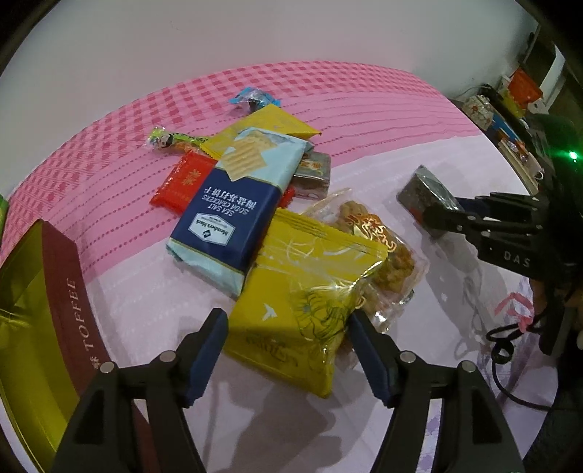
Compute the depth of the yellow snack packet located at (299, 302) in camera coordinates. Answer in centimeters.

11.3

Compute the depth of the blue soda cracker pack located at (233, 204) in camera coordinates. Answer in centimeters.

13.8

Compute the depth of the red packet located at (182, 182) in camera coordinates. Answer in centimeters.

16.5

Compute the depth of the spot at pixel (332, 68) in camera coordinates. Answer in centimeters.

33.4

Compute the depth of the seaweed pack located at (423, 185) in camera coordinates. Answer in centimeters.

16.5

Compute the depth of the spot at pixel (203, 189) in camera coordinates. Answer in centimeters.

14.3

